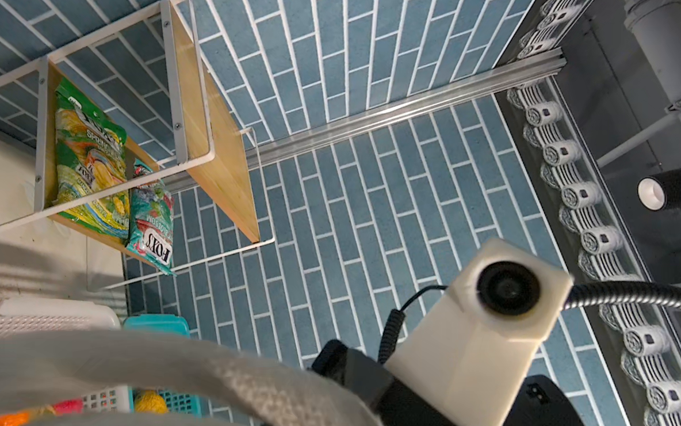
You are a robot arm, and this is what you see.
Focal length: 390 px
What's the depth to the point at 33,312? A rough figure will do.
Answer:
37 centimetres
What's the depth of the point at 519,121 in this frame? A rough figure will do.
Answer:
90 centimetres
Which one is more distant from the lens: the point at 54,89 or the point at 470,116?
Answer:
the point at 470,116
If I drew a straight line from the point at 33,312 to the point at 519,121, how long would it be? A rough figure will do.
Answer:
91 centimetres
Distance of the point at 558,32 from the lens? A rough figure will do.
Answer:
84 centimetres
